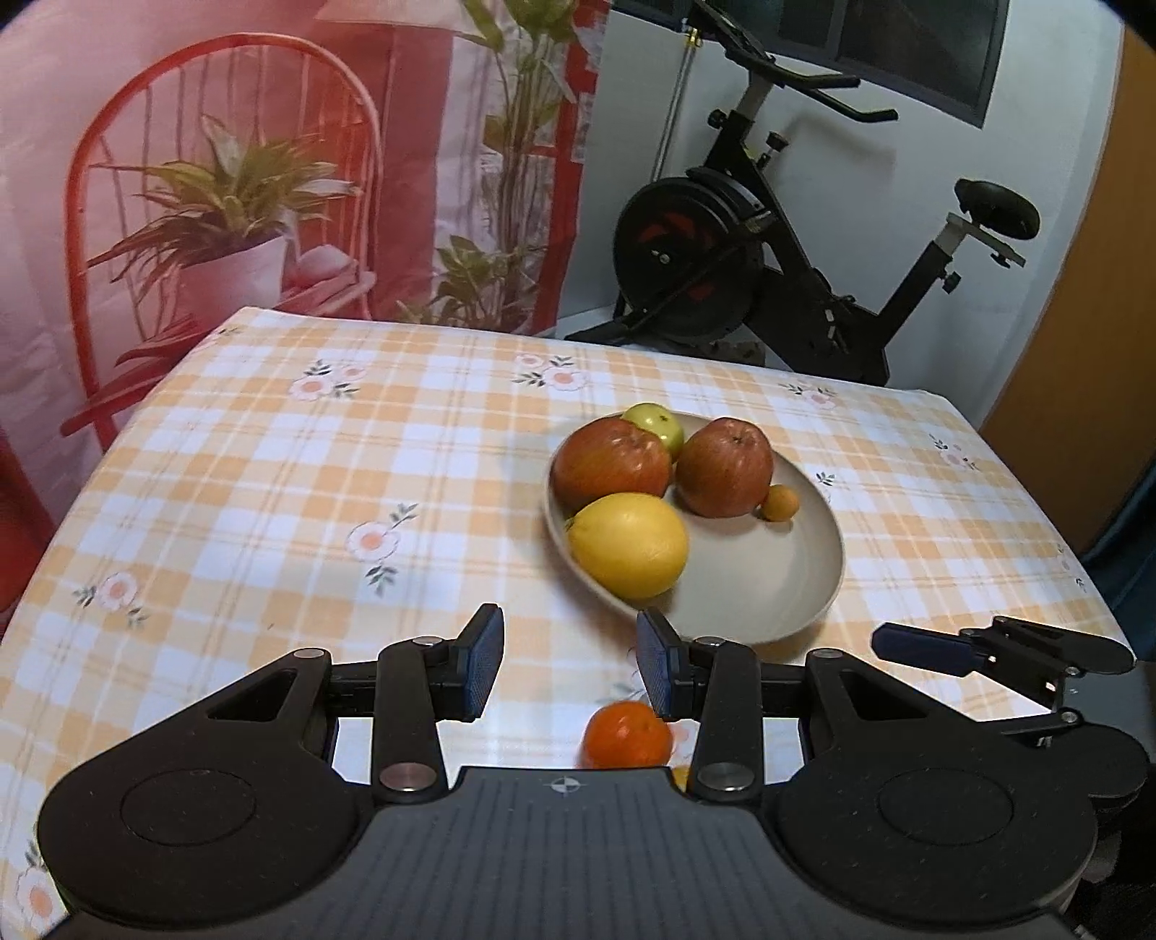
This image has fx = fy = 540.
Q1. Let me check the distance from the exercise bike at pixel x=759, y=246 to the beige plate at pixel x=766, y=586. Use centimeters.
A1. 116.7 centimeters

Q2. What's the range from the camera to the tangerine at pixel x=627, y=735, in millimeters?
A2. 205 millimeters

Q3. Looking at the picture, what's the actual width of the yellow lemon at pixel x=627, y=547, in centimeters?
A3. 5.5 centimeters

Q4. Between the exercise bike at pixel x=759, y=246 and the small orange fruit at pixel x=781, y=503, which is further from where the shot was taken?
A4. the exercise bike

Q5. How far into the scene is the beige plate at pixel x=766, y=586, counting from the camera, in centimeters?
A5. 31.2 centimeters

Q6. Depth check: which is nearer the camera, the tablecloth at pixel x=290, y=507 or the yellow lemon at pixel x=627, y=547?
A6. the yellow lemon

